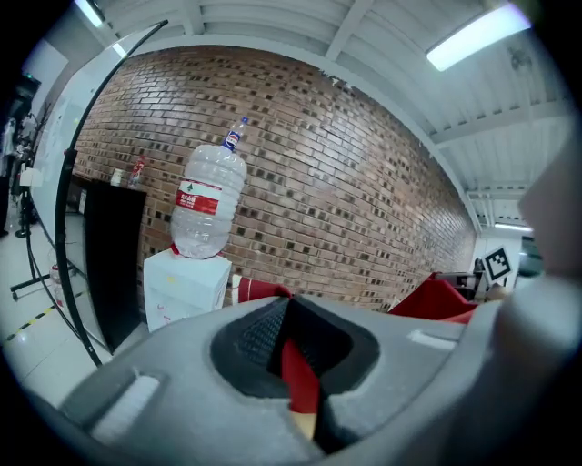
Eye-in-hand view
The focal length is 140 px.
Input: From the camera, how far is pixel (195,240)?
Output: around 18.1 in
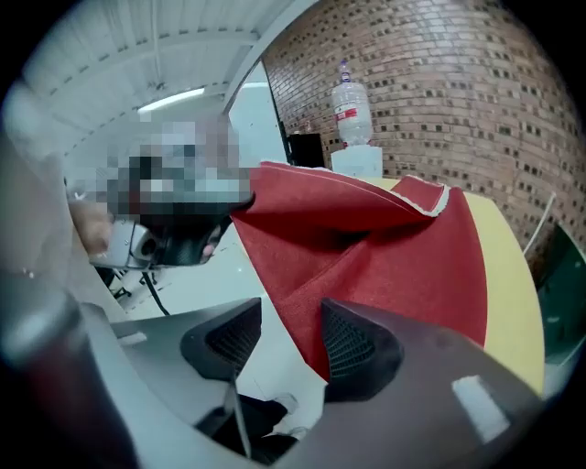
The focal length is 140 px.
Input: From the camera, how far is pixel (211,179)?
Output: around 4.5 in
